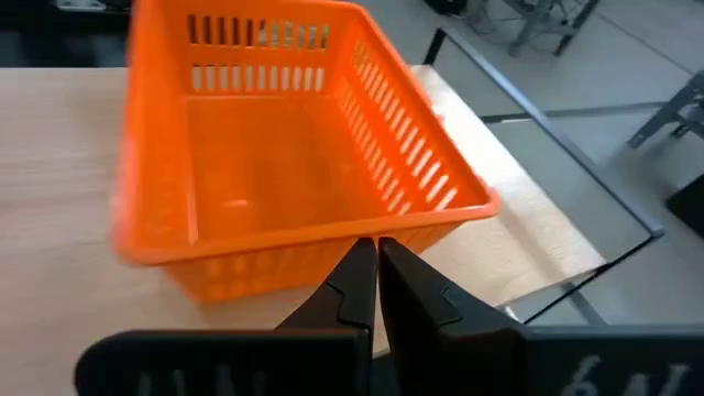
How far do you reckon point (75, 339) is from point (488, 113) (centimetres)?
229.8
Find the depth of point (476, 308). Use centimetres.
6.7
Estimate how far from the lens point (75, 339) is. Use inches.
4.6
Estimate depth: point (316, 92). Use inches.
9.4
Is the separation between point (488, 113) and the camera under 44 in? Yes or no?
No.
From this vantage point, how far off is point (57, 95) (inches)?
7.4
